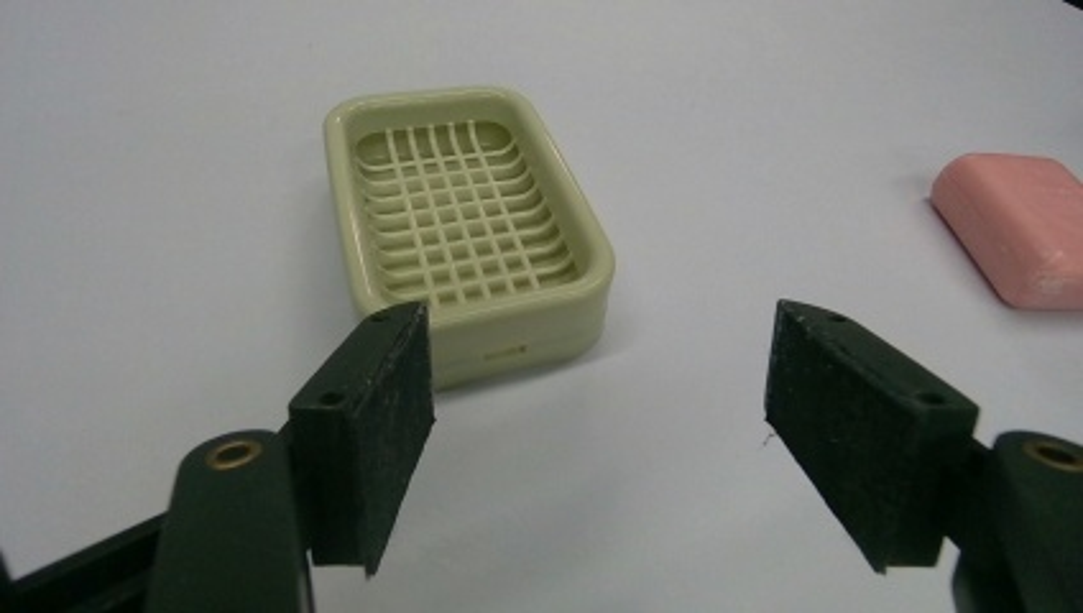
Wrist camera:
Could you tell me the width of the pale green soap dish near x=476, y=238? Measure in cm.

8.4 cm

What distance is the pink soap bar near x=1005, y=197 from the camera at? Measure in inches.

9.3 in

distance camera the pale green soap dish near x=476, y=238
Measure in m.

0.213 m

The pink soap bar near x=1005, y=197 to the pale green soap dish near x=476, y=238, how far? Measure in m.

0.226 m

